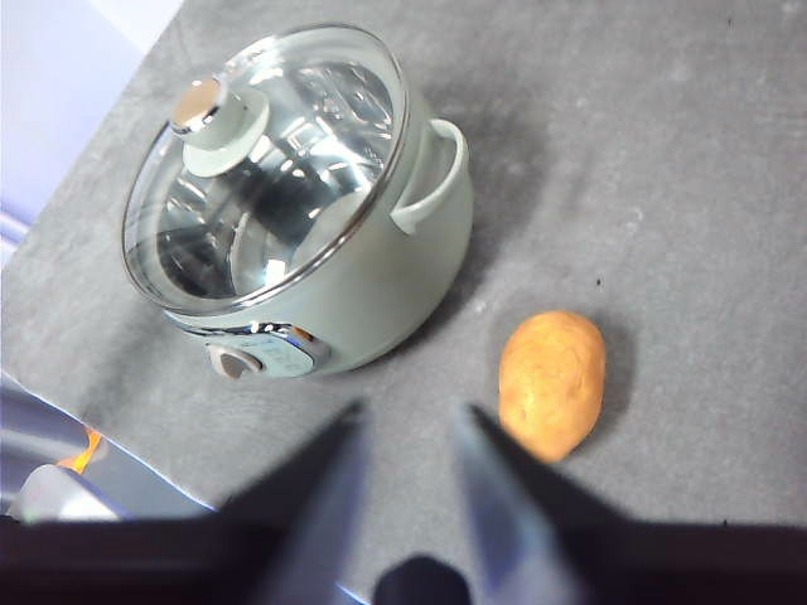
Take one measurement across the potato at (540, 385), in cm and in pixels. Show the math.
Actual size ≈ 6.1 cm
Edges: (498, 385), (604, 385)
Apparent size = 604 - 498 = 106 px
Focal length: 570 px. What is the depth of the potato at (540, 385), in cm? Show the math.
Depth = focal length * actual size / apparent size = 570 * 6.1 / 106 = 32.8 cm
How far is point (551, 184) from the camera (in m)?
0.447
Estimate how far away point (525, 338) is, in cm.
34.1
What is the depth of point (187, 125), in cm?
35.0
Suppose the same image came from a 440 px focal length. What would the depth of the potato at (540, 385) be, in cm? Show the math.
Depth = focal length * actual size / apparent size = 440 * 6.1 / 106 = 25.3 cm
